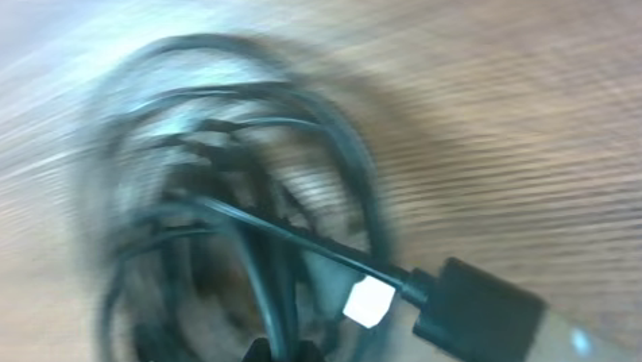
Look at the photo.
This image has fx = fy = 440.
depth to the spot at [193, 173] (meters): 0.146
camera range to the spot at [425, 147] (meters): 0.123
nearer to lens (the spot at [10, 30] / the spot at [193, 22]): spot at [193, 22]
nearer the camera, the spot at [88, 69] or the spot at [584, 19]: spot at [584, 19]
the spot at [193, 22] → the spot at [10, 30] length (meters): 0.088
depth at the spot at [472, 211] (meters): 0.123
real distance the spot at [472, 211] to the spot at [88, 69] (meters): 0.141
